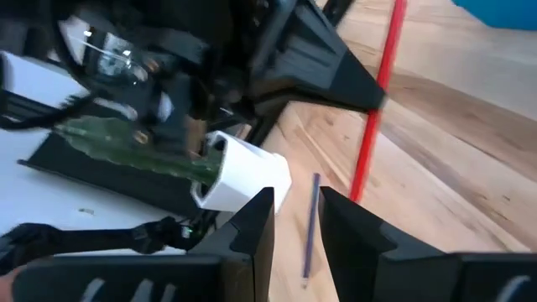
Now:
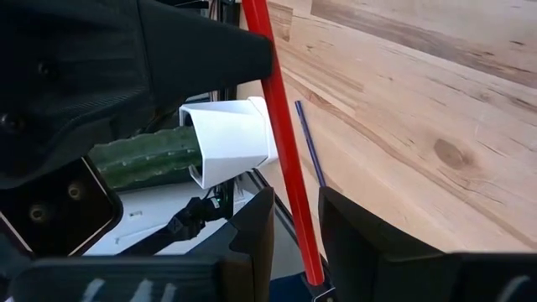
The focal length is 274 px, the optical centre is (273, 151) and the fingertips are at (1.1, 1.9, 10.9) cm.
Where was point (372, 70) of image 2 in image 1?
[391, 174]
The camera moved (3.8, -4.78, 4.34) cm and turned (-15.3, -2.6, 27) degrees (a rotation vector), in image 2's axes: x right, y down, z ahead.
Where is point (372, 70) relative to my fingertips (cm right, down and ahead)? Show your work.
Same point in image 1: (391, 174)
Lens distortion: small
With the camera's turn undone = (391, 174) rotated by (15.3, 2.6, -27) degrees = (391, 39)
Disparity in y = 39 − 70 = -31 px
Pixels from centre = 39 − 151 = -112 px
Depth = (focal length × move down − pixels from centre × move ahead) ÷ disparity = (274 × (-4.78) − (-112) × 4.34) ÷ (-31) = (-1309.72 − (-486.08)) ÷ (-31) = -823.64 ÷ (-31) = 26.6 cm
Right of the camera ≈ 9.7 cm
Down from the camera ≈ -8.0 cm
From the fingertips = (right, down, depth) − fingertips = (9.7, -8.0, 26.6) − (1.1, 1.9, 10.9) = (8.6, -9.9, 15.7) cm
Between the fingers? no
